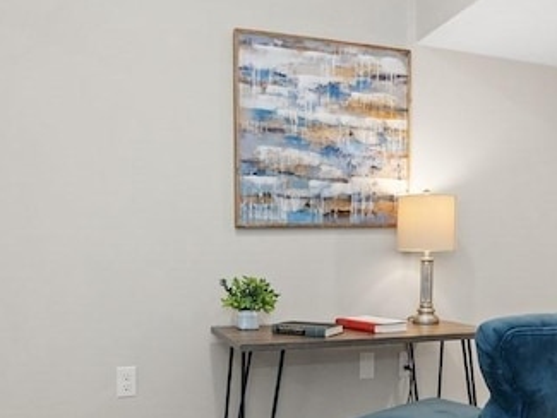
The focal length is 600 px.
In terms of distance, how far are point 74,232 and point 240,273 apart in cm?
69

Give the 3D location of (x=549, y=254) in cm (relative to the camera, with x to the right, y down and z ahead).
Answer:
(147, 25, 314)

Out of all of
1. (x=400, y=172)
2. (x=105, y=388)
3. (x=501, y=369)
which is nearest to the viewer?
(x=501, y=369)

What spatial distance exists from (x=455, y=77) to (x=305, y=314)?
1413 mm

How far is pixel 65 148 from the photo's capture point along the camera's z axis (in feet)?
7.99

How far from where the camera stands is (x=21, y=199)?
2381 millimetres

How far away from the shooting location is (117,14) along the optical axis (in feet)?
8.27

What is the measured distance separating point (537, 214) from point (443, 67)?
0.94 metres

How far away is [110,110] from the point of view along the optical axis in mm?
2491

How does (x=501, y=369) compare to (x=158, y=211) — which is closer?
(x=501, y=369)

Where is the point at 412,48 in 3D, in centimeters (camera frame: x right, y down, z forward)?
(66, -79, 294)

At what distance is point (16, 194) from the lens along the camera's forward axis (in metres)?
2.38

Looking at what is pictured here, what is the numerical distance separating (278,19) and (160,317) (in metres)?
1.41

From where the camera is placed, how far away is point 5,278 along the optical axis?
235 cm

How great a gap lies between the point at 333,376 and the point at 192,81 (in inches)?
57.2

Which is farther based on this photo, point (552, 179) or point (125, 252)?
point (552, 179)

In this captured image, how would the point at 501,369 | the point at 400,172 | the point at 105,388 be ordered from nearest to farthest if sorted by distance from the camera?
the point at 501,369
the point at 105,388
the point at 400,172

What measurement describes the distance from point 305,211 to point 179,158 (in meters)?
0.60

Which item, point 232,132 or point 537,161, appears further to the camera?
point 537,161

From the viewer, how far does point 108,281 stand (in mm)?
2451

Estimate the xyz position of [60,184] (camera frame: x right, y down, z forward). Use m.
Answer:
(-0.84, -0.09, 2.42)

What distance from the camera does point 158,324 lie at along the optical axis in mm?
2501

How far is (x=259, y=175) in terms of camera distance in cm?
264
